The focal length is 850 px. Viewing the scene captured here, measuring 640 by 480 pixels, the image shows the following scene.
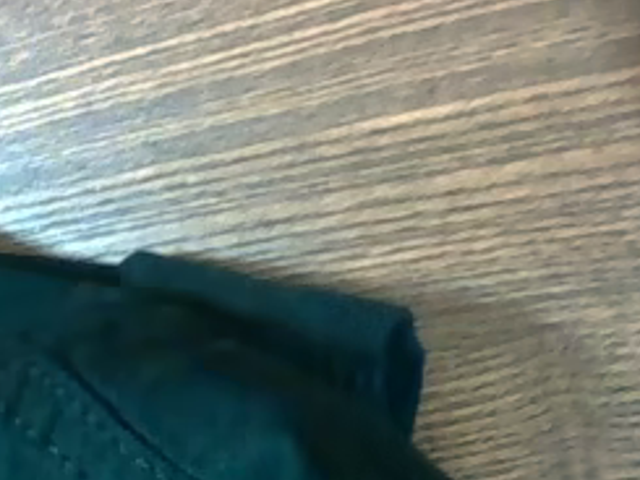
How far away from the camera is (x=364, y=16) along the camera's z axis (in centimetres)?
16.4

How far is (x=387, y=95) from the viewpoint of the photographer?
160 millimetres

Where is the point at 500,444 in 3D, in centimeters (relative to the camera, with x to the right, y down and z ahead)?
(3.1, 3.5, 14.3)

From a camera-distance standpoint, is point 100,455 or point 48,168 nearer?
point 100,455

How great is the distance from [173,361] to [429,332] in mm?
46

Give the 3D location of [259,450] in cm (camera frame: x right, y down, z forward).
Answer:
(-1.0, 3.5, 13.8)

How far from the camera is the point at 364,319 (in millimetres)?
148

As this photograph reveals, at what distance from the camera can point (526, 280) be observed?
0.483 ft

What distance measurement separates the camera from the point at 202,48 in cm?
17.2

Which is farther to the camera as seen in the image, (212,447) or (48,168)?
(48,168)

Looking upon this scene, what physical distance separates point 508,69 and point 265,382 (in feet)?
0.234

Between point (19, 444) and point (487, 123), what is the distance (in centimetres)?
10.5

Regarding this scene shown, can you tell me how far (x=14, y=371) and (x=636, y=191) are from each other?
4.60 inches

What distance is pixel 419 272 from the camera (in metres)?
0.152

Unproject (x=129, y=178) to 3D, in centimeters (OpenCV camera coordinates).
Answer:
(-3.8, -1.2, 17.0)

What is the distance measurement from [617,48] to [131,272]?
0.098 metres

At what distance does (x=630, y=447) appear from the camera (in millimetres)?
138

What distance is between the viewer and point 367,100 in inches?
6.35

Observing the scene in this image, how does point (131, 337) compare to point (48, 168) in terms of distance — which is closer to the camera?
point (131, 337)

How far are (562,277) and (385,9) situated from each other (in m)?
0.061

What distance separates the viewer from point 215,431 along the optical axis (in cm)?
14.2
